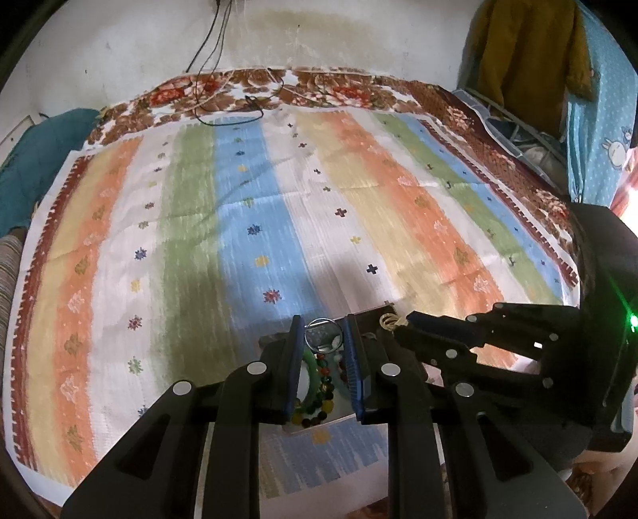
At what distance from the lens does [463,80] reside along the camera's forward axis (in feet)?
2.97

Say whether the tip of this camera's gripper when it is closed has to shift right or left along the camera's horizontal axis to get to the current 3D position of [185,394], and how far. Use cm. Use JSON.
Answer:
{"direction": "left", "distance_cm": 4.3}

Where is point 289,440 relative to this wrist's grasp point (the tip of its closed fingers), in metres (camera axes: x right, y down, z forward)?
(-0.034, 0.143, 0.068)

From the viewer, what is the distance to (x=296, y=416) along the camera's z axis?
217 millimetres

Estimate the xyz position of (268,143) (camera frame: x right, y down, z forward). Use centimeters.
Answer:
(-12.5, -27.7, 50.7)

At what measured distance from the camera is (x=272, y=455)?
185 mm

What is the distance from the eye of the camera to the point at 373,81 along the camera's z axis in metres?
0.84

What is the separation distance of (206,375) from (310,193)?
0.33 meters

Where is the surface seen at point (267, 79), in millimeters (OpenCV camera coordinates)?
(-205, -673, 696)

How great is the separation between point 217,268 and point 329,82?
0.84 meters

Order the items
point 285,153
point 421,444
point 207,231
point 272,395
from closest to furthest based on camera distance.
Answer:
point 421,444
point 272,395
point 207,231
point 285,153

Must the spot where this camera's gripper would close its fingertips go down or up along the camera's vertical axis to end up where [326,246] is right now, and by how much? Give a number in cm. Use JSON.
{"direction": "up", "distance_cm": 6.0}

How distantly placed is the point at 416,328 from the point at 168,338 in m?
0.26

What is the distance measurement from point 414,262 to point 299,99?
0.67 m

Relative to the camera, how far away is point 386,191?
0.46 metres

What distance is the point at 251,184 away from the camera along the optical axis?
0.41 meters

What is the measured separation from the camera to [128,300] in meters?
0.25

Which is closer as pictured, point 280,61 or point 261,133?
point 261,133

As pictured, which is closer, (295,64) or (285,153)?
(285,153)

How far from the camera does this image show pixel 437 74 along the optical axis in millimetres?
891

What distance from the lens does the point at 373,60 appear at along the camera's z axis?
2.633 feet

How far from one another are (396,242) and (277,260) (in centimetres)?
19.1

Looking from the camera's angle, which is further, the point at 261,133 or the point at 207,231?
the point at 261,133

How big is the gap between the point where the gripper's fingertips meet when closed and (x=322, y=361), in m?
0.14

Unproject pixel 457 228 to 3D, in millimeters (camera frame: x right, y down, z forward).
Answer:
(272, -72, 441)

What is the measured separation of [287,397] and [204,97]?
915 millimetres

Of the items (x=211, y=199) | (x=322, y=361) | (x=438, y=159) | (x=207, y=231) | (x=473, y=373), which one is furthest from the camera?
(x=438, y=159)
